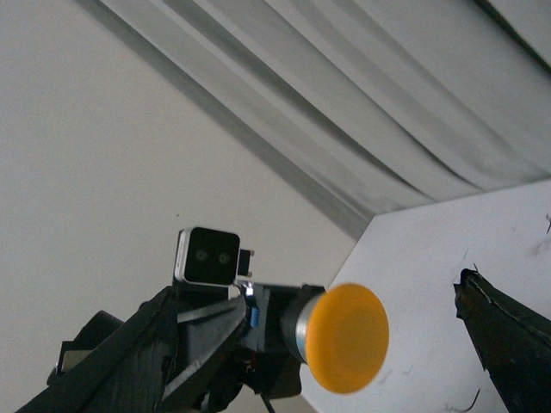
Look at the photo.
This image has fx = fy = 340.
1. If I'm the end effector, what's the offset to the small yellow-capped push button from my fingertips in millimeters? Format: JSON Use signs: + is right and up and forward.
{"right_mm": 16, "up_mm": -23, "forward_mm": 3}
